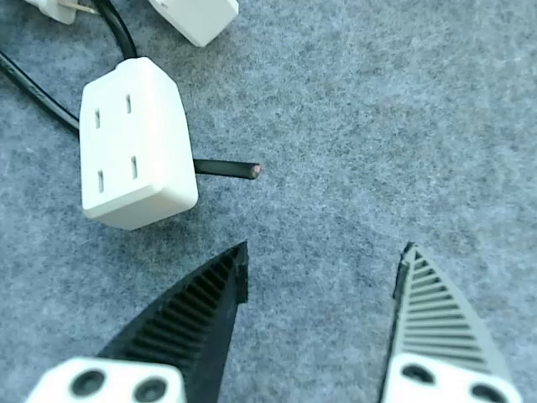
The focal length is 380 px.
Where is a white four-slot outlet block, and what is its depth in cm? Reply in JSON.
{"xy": [135, 147], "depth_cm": 10.0}
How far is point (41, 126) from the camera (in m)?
0.129
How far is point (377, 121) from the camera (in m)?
0.130
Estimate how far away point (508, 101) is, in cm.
13.0
